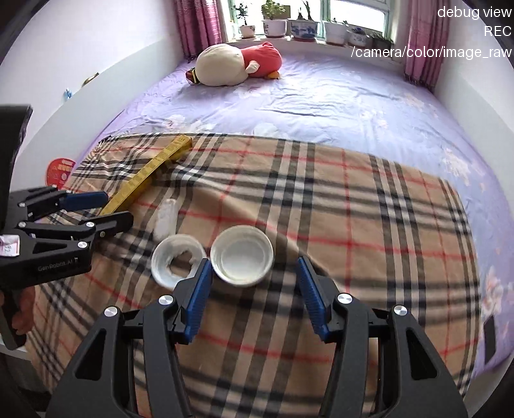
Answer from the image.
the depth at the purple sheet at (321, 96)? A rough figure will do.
79 centimeters

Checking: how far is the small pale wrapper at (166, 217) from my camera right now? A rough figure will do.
15 centimeters

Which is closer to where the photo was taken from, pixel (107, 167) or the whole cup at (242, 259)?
the whole cup at (242, 259)

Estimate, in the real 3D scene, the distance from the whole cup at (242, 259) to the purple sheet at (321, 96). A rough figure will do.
94 centimeters

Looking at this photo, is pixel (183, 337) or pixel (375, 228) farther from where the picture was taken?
pixel (375, 228)

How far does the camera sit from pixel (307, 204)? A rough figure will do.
16 centimeters

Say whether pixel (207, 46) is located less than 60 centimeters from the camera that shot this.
no

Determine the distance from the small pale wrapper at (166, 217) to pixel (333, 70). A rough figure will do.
143 centimeters

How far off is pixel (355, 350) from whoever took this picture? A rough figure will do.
5 centimeters

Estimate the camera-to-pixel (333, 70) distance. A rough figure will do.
101 centimeters

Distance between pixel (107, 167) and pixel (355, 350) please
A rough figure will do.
31 centimeters

